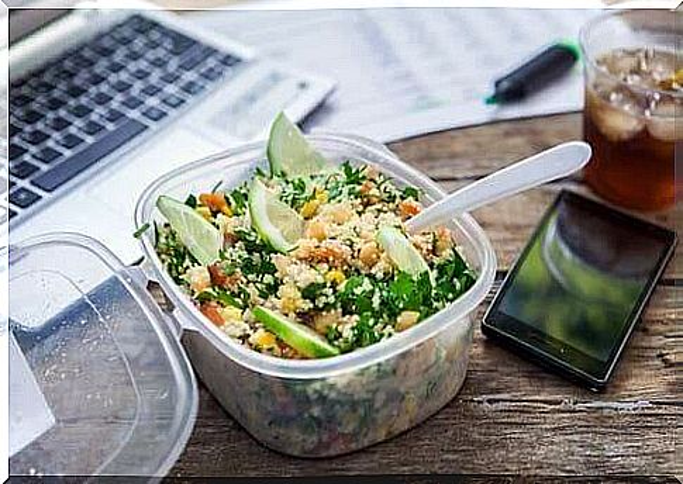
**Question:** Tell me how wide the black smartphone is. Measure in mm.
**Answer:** 68mm.

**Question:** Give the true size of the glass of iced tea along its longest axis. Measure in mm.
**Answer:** 105mm.

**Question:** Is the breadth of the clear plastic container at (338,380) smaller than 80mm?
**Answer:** No.

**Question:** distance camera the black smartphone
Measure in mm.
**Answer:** 968mm.

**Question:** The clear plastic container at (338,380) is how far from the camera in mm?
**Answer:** 860mm.

